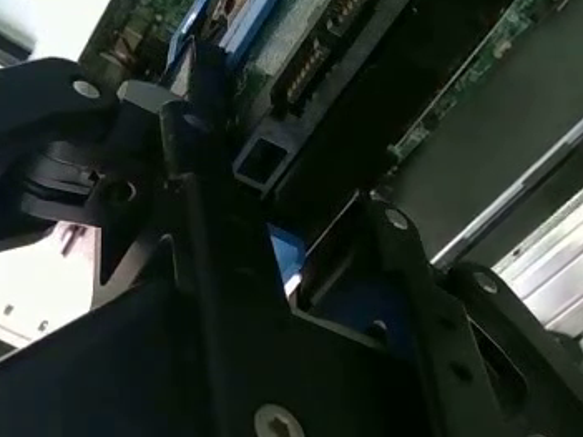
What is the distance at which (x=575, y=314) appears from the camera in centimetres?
66.8

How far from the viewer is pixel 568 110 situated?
0.362m

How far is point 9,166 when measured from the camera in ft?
0.319

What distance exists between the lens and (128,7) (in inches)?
18.09

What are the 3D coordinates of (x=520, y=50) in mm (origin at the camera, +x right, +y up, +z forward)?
(159, 117, 467)

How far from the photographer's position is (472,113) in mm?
477

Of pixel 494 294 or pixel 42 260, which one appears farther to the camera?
pixel 42 260

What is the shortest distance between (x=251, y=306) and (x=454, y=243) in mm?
326

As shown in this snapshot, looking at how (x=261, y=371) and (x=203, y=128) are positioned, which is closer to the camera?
(x=261, y=371)

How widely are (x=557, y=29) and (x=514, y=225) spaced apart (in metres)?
0.149

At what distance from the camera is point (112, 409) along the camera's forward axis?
69 millimetres

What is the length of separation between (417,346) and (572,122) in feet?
0.971

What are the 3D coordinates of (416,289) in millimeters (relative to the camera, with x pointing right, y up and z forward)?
(19, -11, 106)

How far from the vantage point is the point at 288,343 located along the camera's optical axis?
80 millimetres

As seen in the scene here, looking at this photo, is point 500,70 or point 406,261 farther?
point 500,70

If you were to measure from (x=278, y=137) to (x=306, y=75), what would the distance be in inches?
0.51

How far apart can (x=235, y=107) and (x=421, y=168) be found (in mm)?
379

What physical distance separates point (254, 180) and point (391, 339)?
43 millimetres

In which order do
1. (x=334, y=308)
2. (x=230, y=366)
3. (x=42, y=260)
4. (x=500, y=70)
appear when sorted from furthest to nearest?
1. (x=42, y=260)
2. (x=500, y=70)
3. (x=334, y=308)
4. (x=230, y=366)

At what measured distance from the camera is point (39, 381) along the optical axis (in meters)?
0.066

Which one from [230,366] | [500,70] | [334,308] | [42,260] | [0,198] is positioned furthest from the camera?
[42,260]

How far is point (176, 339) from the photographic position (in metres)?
0.079

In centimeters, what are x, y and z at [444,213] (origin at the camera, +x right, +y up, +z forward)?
(9.4, 0.4, 42.6)
